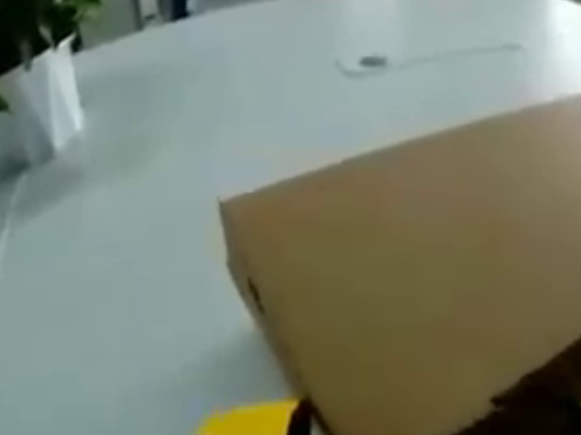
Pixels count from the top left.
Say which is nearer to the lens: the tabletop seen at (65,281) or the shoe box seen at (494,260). the shoe box
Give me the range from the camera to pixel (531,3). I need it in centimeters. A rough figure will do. 84 centimeters
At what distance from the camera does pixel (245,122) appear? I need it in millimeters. 491 millimeters
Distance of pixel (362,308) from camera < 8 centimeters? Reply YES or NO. NO
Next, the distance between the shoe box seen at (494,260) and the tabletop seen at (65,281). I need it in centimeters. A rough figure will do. 33 centimeters
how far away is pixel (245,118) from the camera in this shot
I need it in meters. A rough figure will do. 0.50 meters
